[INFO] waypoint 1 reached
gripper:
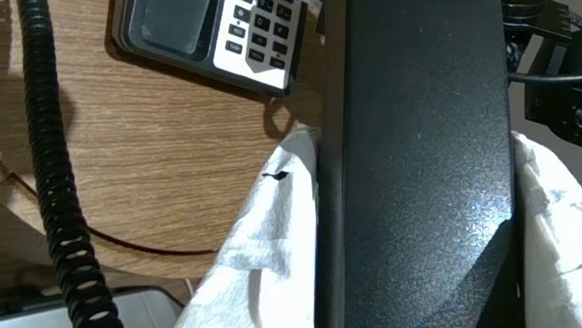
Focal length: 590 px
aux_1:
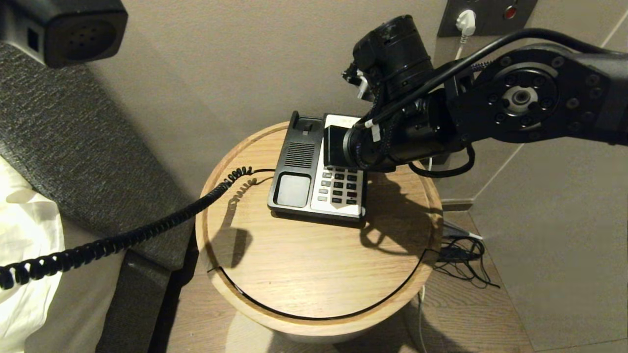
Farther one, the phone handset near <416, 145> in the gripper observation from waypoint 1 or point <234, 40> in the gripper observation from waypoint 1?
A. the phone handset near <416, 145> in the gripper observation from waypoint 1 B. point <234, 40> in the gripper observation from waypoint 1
B. point <234, 40> in the gripper observation from waypoint 1
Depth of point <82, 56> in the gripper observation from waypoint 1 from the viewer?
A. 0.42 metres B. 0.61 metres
A. 0.42 metres
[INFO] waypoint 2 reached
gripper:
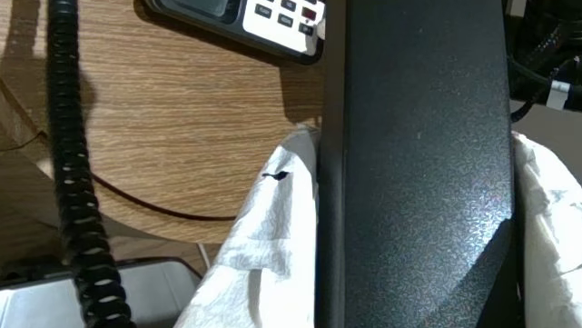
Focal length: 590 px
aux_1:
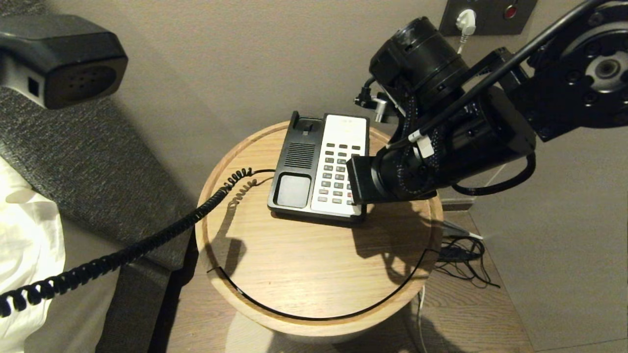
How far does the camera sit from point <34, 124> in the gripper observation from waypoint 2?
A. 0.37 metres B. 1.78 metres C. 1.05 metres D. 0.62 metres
A. 0.37 metres
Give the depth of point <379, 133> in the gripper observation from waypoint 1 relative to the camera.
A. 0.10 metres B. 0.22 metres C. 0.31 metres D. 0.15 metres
A. 0.10 metres
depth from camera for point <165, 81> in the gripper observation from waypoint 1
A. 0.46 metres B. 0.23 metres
A. 0.46 metres
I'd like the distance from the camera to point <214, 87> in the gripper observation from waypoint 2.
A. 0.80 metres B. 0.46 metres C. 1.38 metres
B. 0.46 metres
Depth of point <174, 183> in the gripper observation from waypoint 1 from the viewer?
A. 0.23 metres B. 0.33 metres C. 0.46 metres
C. 0.46 metres
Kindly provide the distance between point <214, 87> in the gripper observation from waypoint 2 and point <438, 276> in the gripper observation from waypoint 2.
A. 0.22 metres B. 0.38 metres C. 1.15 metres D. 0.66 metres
B. 0.38 metres
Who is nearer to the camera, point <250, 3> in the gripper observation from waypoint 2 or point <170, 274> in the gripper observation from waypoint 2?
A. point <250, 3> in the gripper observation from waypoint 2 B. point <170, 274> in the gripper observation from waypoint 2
A. point <250, 3> in the gripper observation from waypoint 2
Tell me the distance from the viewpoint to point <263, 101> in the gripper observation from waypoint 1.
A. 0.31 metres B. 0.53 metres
B. 0.53 metres
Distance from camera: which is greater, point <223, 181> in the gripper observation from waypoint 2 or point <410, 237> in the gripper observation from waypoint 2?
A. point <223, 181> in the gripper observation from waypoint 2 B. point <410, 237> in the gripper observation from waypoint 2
A. point <223, 181> in the gripper observation from waypoint 2
